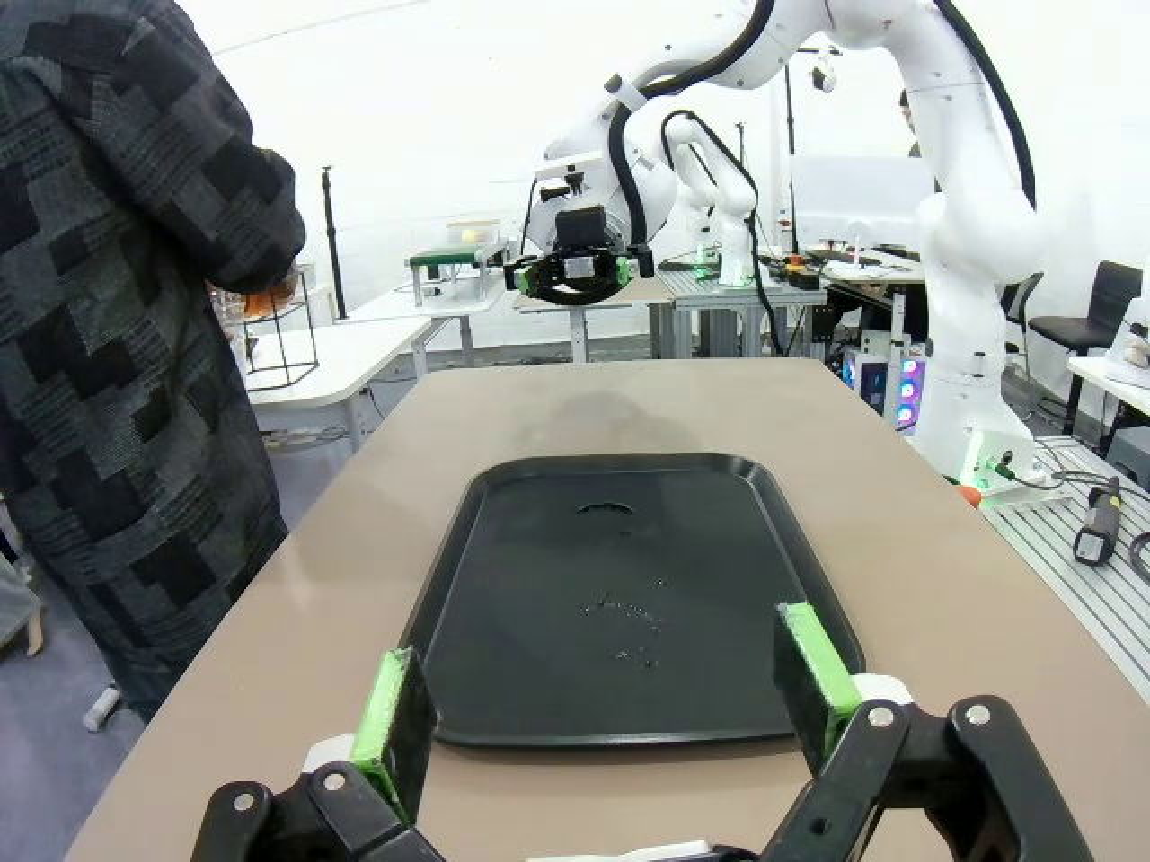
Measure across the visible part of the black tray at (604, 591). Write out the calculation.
Actual size ≈ 26.6 cm
Edges: (418, 608), (833, 592)
Size in pixels = √((833 - 418)² + (608 - 592)²) = 415 px
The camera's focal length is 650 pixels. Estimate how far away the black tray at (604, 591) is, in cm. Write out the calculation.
Distance from the camera = focal length × actual size / size in pixels = 650 × 26.6 / 415 = 41.7 cm
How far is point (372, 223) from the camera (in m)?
3.434
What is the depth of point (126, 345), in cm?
40.5
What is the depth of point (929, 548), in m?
0.442
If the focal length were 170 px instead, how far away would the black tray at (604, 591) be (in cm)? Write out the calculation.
Distance from the camera = focal length × actual size / size in pixels = 170 × 26.6 / 415 = 10.9 cm
